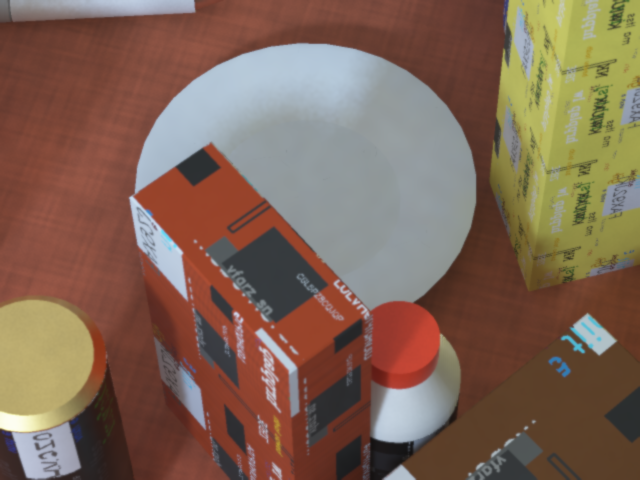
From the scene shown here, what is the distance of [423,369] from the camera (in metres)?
0.781

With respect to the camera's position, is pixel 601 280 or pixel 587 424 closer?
pixel 587 424

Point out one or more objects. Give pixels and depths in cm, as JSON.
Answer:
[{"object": "plate", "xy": [335, 159], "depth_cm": 93.6}]

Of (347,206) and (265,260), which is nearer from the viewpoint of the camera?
(265,260)

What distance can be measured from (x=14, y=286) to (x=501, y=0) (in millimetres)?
259

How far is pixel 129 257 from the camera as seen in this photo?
0.918 metres

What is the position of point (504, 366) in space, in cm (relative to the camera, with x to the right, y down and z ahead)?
(7.7, 5.2, 89.0)

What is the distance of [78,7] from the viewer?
96.7cm

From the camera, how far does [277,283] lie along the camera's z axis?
0.720 meters

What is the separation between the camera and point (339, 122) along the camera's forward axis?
0.945 m

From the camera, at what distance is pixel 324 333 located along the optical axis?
0.710 metres

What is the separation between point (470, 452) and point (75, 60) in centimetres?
29.1

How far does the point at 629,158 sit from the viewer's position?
2.723ft

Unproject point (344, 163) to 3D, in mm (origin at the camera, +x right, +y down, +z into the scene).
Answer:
(11, -33, 935)

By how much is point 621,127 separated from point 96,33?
0.278 m

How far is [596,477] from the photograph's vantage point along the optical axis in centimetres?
78.5

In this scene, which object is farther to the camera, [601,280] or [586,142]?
[601,280]

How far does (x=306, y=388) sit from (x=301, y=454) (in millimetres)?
50
